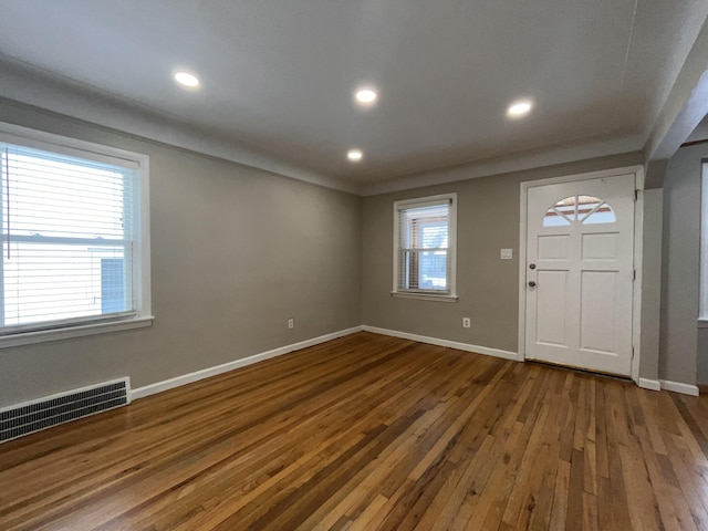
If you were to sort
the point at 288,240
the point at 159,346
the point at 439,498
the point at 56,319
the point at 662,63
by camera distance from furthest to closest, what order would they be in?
the point at 288,240 → the point at 159,346 → the point at 56,319 → the point at 662,63 → the point at 439,498

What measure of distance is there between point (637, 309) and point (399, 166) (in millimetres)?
3002

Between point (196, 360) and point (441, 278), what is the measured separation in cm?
325

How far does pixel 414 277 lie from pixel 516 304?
1.46m

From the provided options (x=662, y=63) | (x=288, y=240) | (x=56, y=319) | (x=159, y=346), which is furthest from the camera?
(x=288, y=240)

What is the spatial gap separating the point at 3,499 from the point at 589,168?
5.14m

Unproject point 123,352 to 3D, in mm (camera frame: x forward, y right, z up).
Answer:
(2574, -1972, -743)

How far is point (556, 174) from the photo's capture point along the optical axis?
3.42 metres

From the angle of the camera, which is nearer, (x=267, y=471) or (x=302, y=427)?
(x=267, y=471)

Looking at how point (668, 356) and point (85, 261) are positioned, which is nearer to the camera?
point (85, 261)

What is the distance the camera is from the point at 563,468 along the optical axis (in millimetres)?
1780

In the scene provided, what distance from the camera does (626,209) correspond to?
307cm

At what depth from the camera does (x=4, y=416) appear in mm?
2029

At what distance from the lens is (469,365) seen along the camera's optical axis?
3504 mm

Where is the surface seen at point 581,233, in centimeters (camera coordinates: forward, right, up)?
(329, 249, 35)

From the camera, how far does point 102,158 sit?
8.04ft

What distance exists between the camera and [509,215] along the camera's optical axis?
3.74 m

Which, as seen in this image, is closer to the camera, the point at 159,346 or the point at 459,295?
the point at 159,346

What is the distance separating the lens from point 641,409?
248cm

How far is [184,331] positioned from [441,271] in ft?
10.8

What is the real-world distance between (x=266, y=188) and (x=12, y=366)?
262 cm

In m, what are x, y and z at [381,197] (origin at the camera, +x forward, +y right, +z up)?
(4.91, 0.44, 1.11)

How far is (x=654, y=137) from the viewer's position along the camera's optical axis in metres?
2.53
